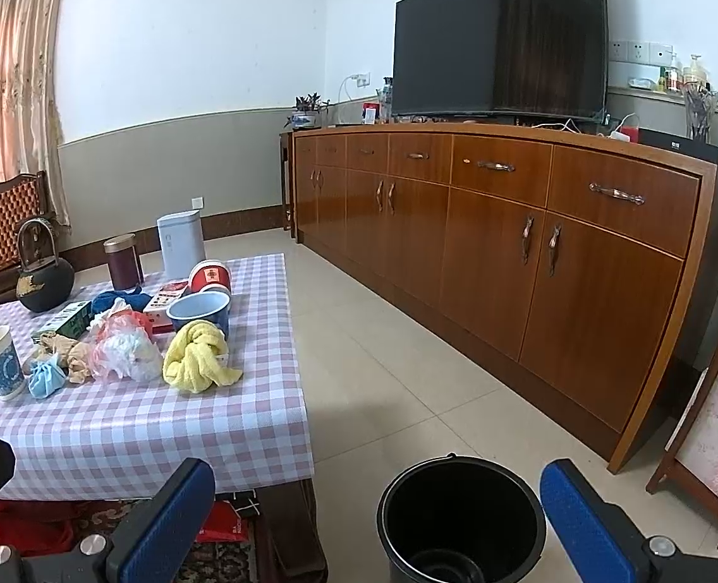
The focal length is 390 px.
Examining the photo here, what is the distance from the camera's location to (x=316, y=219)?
2.25 m

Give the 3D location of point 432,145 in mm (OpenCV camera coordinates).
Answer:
(235, -492, 1217)

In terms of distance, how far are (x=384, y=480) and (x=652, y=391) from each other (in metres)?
0.64

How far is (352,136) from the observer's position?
5.504ft

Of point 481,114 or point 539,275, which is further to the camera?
point 481,114

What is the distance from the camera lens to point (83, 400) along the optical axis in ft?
1.16

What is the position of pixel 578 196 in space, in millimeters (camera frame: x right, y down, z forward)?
(496, -236, 777)

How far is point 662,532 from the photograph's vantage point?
0.54m

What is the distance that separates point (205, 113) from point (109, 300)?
97.67 inches

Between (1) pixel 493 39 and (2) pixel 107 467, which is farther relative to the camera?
(1) pixel 493 39

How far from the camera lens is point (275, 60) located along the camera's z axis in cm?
255.3

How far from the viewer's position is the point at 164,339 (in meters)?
0.48

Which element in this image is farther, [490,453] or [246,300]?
[490,453]

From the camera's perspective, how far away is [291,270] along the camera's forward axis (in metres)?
2.09

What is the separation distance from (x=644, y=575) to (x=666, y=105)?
4.244ft

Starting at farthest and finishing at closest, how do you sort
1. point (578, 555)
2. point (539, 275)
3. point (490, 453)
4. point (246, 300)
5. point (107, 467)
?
point (539, 275) → point (490, 453) → point (246, 300) → point (107, 467) → point (578, 555)

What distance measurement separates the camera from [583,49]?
0.87 meters

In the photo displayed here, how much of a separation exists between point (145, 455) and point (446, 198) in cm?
111.2

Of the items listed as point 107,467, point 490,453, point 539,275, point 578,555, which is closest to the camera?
point 578,555

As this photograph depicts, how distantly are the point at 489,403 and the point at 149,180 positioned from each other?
263.6 cm

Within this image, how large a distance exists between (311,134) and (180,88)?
47.38 inches

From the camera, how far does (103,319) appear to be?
0.48m

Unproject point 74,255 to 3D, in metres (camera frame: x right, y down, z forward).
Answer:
(-2.117, -0.355, 2.334)
